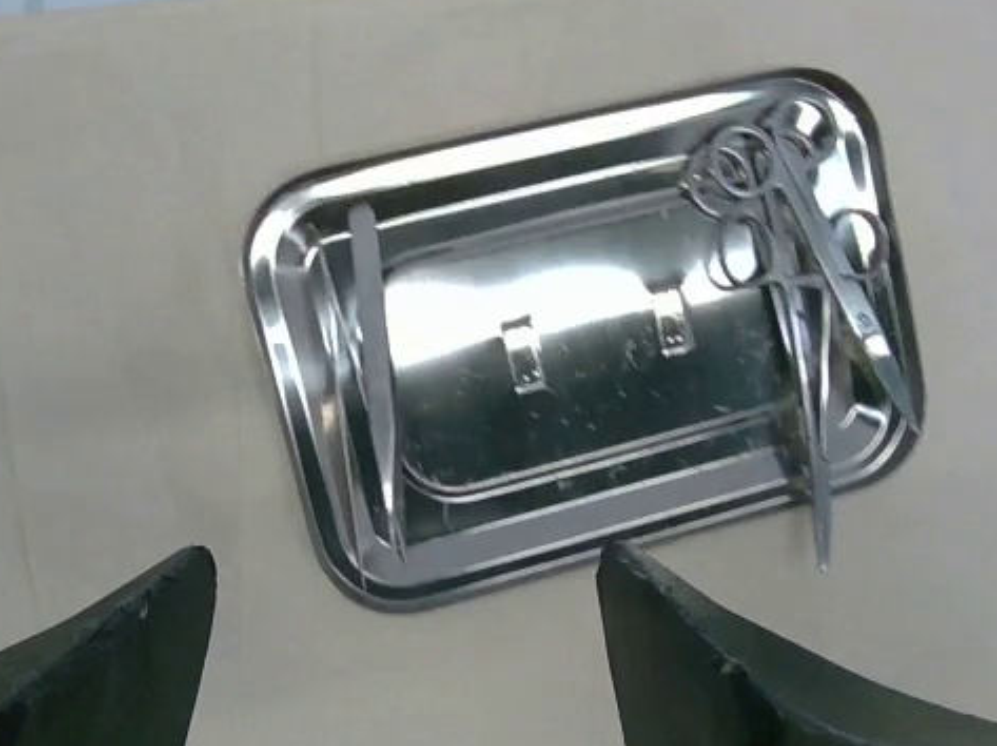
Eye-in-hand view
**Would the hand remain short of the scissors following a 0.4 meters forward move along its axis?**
No.

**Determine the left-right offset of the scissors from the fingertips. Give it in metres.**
0.123 to the right

